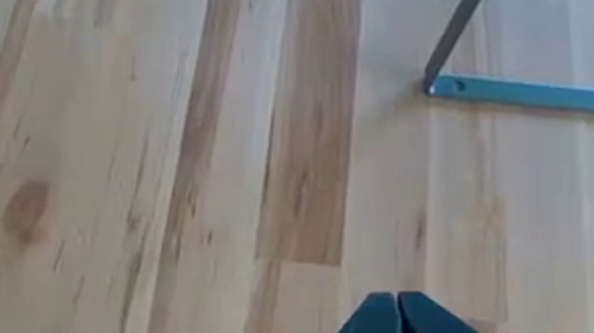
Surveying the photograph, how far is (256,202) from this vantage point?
331mm

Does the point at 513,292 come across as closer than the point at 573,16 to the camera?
Yes

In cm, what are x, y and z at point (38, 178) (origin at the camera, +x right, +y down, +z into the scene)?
(-12.5, 0.6, 32.3)

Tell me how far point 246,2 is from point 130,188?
129 mm

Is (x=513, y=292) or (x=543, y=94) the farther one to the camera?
(x=543, y=94)

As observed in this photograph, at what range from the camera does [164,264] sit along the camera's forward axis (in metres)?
0.31

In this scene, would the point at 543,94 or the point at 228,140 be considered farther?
the point at 543,94

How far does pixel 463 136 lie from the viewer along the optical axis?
1.190 feet

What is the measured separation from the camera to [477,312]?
0.32m

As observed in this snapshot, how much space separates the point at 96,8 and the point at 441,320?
1.060ft

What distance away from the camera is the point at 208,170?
0.34 meters

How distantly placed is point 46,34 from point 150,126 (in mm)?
76

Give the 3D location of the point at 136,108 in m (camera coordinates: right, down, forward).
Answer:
(-0.082, -0.029, 0.344)

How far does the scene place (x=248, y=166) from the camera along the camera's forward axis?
339 mm

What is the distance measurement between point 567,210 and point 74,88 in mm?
274

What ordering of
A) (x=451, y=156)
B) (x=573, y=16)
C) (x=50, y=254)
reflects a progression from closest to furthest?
(x=50, y=254), (x=451, y=156), (x=573, y=16)

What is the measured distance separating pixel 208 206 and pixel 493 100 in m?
0.17

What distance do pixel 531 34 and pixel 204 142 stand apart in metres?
0.21

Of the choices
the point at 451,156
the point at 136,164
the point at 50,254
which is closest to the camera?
the point at 50,254

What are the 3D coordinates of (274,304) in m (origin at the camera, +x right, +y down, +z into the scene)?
(-0.011, 0.067, 0.312)

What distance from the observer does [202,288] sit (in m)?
0.31

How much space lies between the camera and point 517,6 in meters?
0.41

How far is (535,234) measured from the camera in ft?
1.13
